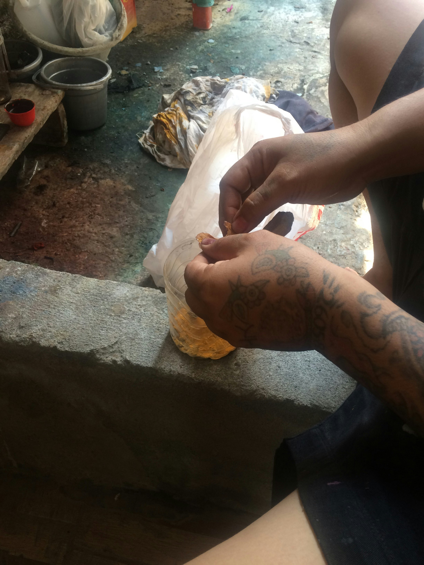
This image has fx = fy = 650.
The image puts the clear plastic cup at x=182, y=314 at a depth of 81.6 cm.
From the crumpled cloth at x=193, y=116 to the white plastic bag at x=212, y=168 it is 39.0 cm.
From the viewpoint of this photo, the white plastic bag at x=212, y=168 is 113.1 cm away.
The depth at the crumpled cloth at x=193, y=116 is 147.4 cm.
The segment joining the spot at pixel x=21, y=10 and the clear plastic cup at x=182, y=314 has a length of 111.4 cm.
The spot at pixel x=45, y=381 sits 86.1 cm from the camera.
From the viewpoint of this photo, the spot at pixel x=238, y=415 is 83.0 cm away.
